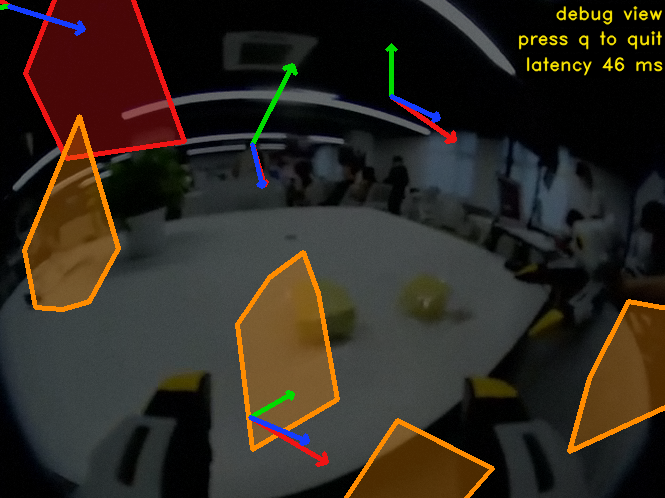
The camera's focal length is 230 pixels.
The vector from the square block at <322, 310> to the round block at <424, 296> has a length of 15.9 centimetres.
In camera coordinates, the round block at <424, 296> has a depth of 30.8 centimetres.
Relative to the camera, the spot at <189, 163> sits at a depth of 465.2 centimetres.
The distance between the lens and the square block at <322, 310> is 25.2 centimetres.
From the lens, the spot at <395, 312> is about 32.6 centimetres away.
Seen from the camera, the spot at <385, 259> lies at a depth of 53.8 centimetres.
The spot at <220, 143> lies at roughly 486.1 centimetres from the camera.
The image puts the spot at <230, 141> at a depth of 493.8 centimetres.
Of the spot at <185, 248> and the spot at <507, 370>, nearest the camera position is the spot at <507, 370>.
